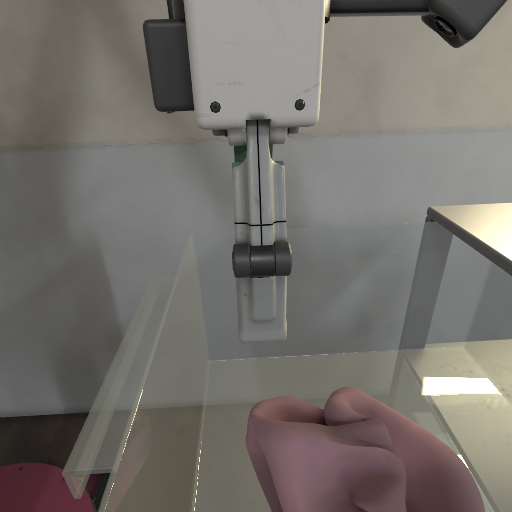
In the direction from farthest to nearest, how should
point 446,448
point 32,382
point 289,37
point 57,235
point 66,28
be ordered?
point 32,382 > point 57,235 > point 66,28 > point 446,448 > point 289,37

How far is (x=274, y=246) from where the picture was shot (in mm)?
151

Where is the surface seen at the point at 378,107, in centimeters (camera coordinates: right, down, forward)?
(28.3, -34.3, 78.3)

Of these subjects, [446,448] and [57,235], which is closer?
[446,448]

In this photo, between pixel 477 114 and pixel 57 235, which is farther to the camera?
pixel 57 235

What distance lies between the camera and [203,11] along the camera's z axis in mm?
121

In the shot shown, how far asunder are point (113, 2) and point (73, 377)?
1.061 metres

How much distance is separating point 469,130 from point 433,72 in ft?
0.553

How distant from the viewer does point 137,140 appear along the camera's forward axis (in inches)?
31.26

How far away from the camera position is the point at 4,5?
668 millimetres

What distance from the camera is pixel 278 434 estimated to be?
315 mm

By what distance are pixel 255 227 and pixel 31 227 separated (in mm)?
933

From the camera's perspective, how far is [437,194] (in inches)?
34.71

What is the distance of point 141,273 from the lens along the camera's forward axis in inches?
37.51

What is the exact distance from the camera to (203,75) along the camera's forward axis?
13.0 centimetres

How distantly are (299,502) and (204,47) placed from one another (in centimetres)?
32.9

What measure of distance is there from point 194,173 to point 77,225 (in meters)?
0.340

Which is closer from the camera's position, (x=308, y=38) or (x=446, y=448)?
(x=308, y=38)

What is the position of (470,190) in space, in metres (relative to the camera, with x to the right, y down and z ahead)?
(0.558, -0.170, 0.880)

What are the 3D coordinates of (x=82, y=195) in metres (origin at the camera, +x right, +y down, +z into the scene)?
(-0.433, -0.151, 0.844)

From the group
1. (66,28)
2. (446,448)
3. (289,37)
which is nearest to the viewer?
(289,37)

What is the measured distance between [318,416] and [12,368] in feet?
3.694

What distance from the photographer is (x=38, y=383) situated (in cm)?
112.8
